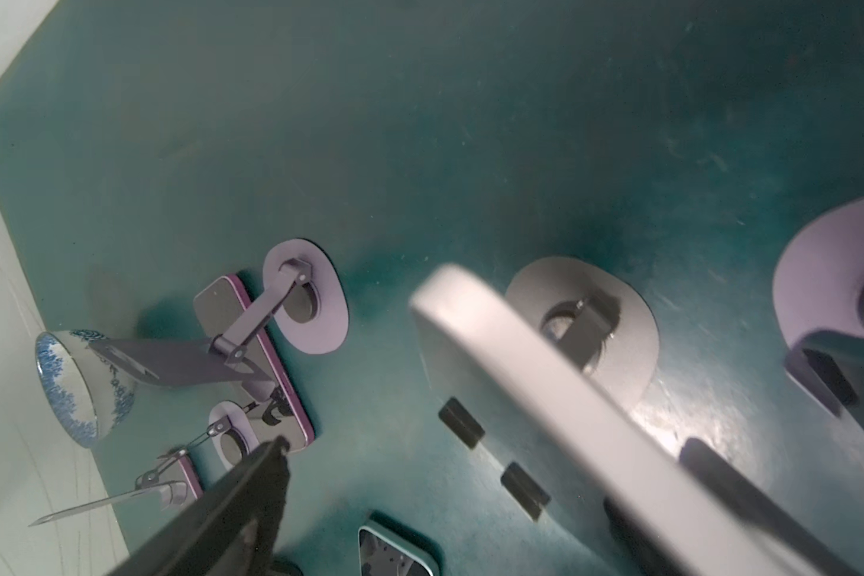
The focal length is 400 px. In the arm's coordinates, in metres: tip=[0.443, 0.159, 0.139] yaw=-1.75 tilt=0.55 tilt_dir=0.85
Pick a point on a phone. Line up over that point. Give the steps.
Phone: at (400, 575)
Going straight down, the gripper lands at: (589, 304)
Gap right in the image ≈ -0.131 m
Gap up in the image ≈ -0.228 m
Image right, in the arm's axes = (cos(yaw), sin(yaw)) = (cos(-1.75), sin(-1.75)) = (-0.178, -0.984)
Image up, in the arm's axes = (-sin(yaw), cos(yaw)) = (0.984, -0.178)
Move = gap right × image right + gap up × image up = -0.131 × (-0.178, -0.984) + (-0.228) × (0.984, -0.178) = (-0.201, 0.169) m
Target = tip + move = (0.443, 0.159) + (-0.201, 0.169) = (0.242, 0.328) m
Distance to move = √((-0.201)² + 0.169²) = 0.263 m
Lined up before moving (within 0.02 m)? 0.263 ≥ 0.02, so no
